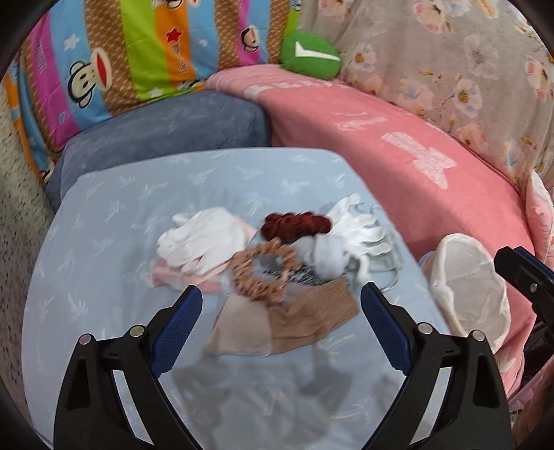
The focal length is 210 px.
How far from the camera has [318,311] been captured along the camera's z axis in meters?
0.208

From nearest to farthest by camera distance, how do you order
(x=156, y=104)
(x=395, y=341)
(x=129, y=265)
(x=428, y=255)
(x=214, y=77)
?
(x=395, y=341), (x=129, y=265), (x=428, y=255), (x=156, y=104), (x=214, y=77)

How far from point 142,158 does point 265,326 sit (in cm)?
50.9

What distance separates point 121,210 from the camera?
28.5cm

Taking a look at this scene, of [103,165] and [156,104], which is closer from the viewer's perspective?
[103,165]

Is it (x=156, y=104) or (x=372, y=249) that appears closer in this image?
(x=372, y=249)

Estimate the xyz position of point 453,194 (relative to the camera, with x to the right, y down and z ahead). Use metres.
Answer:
(0.403, -0.076, 0.376)

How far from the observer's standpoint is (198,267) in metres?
0.216

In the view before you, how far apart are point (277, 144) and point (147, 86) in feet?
1.950

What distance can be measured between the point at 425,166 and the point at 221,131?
58.6cm

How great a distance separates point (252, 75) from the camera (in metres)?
0.762

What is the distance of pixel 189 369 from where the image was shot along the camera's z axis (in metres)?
0.164

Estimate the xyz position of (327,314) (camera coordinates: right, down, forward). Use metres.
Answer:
(0.048, 0.093, 0.208)

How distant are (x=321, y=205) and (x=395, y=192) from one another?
0.222 m

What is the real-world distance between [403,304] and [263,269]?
19.2 centimetres

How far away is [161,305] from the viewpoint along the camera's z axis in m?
0.203

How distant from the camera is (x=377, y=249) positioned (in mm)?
277

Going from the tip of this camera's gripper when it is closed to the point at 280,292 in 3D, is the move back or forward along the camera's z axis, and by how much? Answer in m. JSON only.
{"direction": "forward", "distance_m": 0.066}

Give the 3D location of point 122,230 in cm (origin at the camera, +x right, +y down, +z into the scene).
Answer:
(-24.4, 0.6, 25.9)

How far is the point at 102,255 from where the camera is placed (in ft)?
0.742

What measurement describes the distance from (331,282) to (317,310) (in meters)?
0.033

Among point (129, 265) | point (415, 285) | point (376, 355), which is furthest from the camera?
point (415, 285)

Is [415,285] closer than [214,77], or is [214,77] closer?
[415,285]

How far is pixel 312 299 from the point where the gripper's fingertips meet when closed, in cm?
9.4

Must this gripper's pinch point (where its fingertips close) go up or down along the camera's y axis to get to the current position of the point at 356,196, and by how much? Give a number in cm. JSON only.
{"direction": "up", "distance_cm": 8.0}

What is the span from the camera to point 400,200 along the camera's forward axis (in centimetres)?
43.5

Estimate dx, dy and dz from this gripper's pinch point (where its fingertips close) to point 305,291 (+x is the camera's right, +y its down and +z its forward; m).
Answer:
(0.025, 0.033, 0.084)
